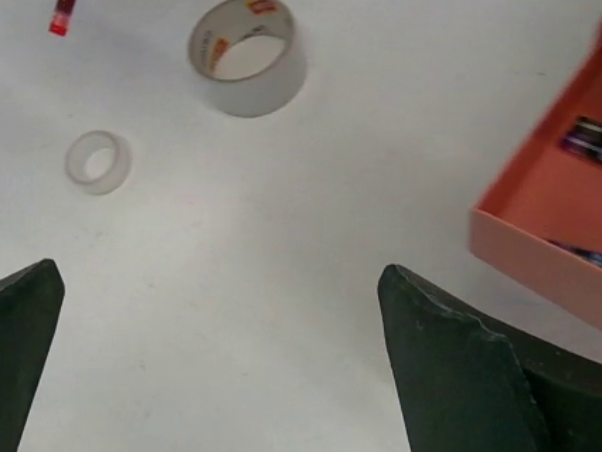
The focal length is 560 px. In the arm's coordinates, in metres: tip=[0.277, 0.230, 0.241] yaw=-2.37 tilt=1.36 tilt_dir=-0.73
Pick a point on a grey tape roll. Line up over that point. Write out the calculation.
Grey tape roll: pixel (244, 17)
Going straight down, the gripper lands at: (337, 395)
Gap right in the picture ≈ -0.050 m
Gap up in the picture ≈ 0.289 m
Picture right, in the arm's axes = (cos(yaw), sin(yaw)) = (cos(-2.37), sin(-2.37)) = (-0.717, -0.697)
Picture up, in the arm's axes = (-sin(yaw), cos(yaw)) = (0.697, -0.717)
Move = gap right · picture right + gap up · picture up = -0.050 · (-0.717, -0.697) + 0.289 · (0.697, -0.717) = (0.237, -0.172) m
Goal = tip + move = (0.277, 0.230) + (0.237, -0.172) = (0.514, 0.058) m
Length of the move = √(0.237² + (-0.172)²) = 0.293 m
Lined up already (within 0.02 m)? 0.293 ≥ 0.02, so no
